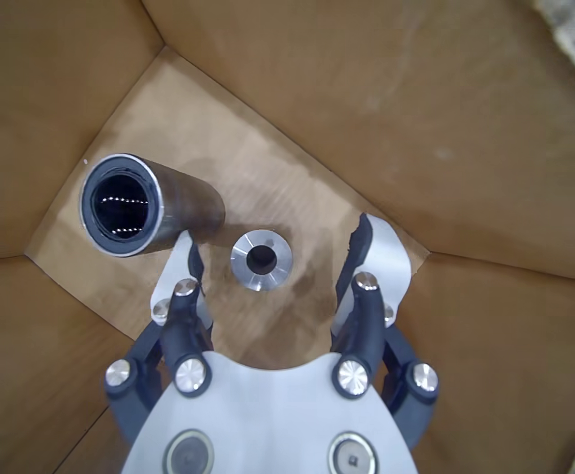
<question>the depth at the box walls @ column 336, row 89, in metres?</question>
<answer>Looks like 0.092 metres.</answer>
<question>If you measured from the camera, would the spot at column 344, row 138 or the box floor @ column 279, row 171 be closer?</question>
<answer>The spot at column 344, row 138 is closer to the camera.</answer>
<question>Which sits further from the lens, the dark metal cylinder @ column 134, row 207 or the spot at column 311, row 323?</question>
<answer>The spot at column 311, row 323 sits farther back.</answer>
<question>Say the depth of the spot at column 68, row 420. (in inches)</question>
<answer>Close to 4.0 inches.</answer>
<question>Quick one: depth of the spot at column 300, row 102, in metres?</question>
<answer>Roughly 0.120 metres from the viewpoint.</answer>
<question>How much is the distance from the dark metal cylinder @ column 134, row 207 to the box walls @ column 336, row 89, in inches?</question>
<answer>Approximately 4.4 inches.</answer>
